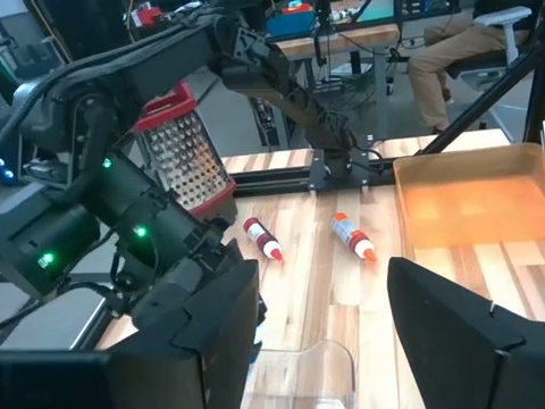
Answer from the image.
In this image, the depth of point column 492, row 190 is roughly 25.6 inches.
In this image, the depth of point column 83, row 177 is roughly 11.4 inches.
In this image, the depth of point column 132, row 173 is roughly 13.0 inches.
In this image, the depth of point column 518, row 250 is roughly 21.2 inches.
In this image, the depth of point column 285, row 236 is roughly 27.5 inches.
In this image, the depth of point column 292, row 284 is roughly 23.6 inches.
